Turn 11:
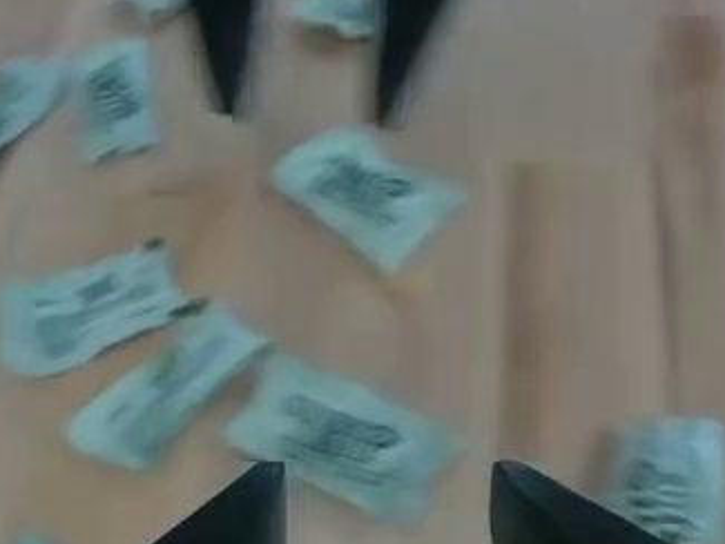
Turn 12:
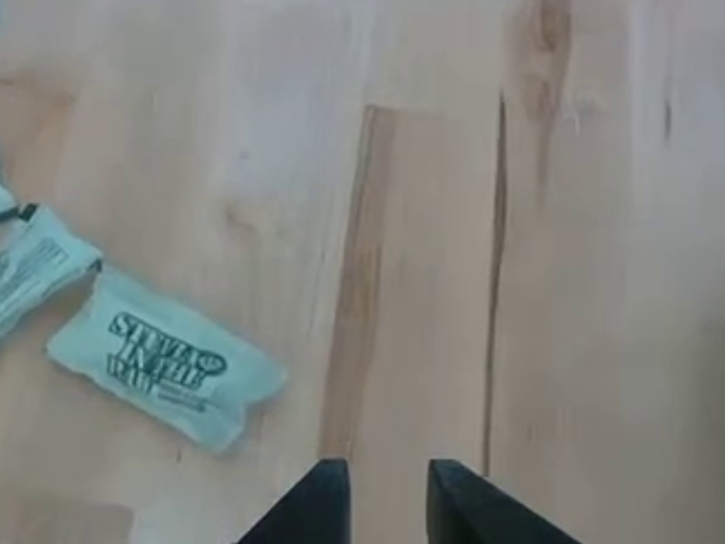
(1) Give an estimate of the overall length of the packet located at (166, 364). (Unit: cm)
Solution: 5 cm.
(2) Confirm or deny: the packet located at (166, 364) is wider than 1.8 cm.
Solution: Yes.
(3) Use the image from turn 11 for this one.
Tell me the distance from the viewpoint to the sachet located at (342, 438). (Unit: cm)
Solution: 19 cm.
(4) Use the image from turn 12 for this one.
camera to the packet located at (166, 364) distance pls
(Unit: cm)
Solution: 19 cm.
